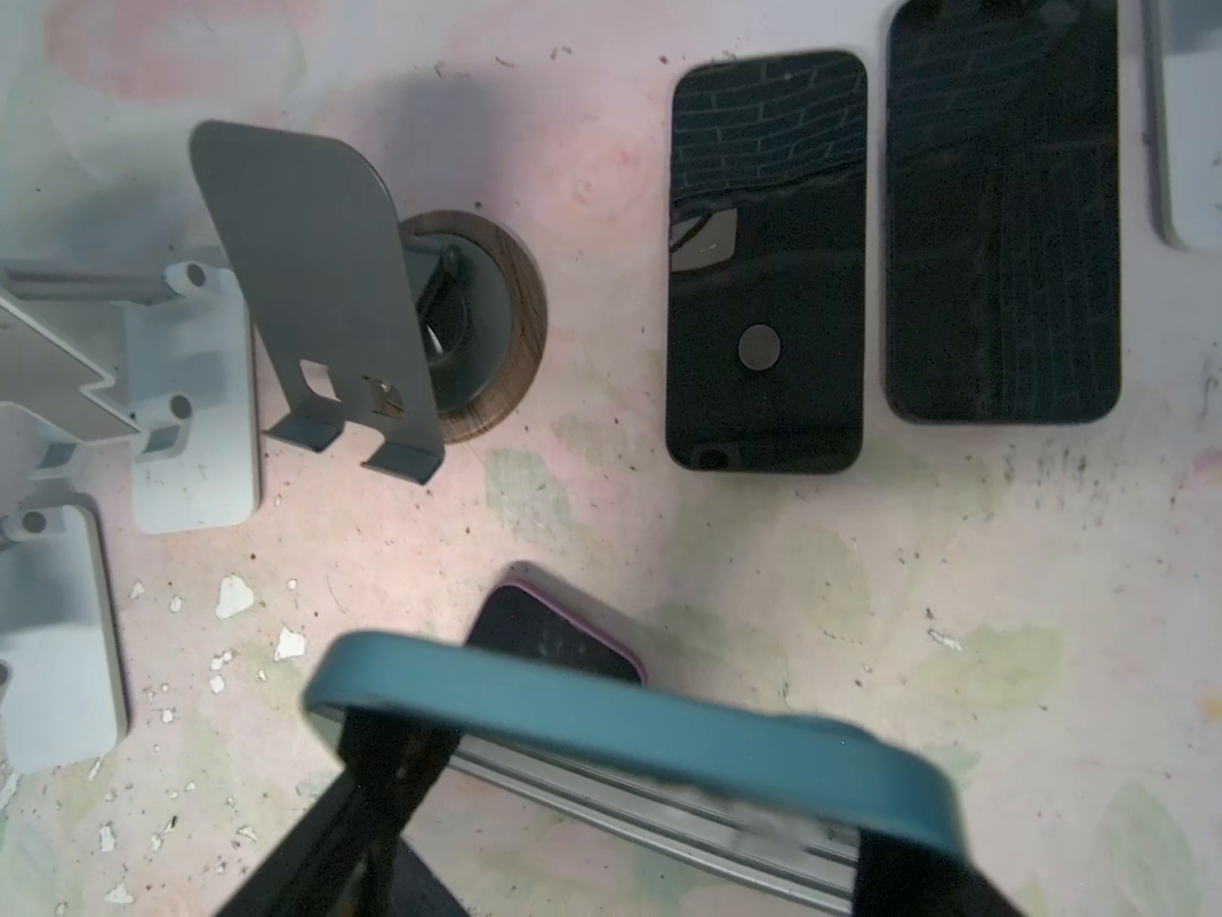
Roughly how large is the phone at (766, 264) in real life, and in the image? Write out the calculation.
Real span: about 15.0 cm
Edge pixels: (763, 472), (770, 57)
Apparent span = sqrt((770 - 763)^2 + (472 - 57)^2) = 415 px
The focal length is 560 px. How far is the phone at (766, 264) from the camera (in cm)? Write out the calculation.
Depth = focal length * real span / apparent span = 560 * 15.0 / 415 = 20.2 cm
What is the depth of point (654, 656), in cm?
21.7
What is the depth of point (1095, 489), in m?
0.192
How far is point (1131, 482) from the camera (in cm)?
19.0
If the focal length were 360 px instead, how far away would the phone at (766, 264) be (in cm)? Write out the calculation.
Depth = focal length * real span / apparent span = 360 * 15.0 / 415 = 13.0 cm
